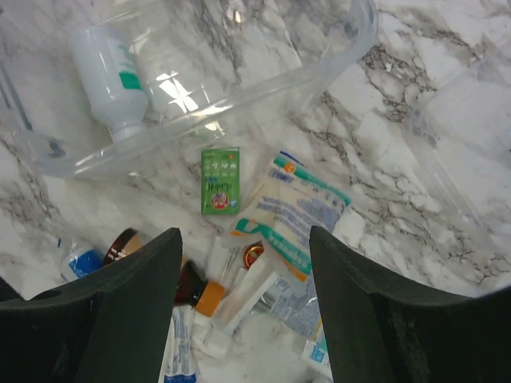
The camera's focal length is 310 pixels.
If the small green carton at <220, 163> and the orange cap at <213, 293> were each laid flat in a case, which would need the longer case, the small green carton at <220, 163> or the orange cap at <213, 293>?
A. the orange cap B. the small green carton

B.

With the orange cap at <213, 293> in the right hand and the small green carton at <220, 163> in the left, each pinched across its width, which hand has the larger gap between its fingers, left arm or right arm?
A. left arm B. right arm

A.

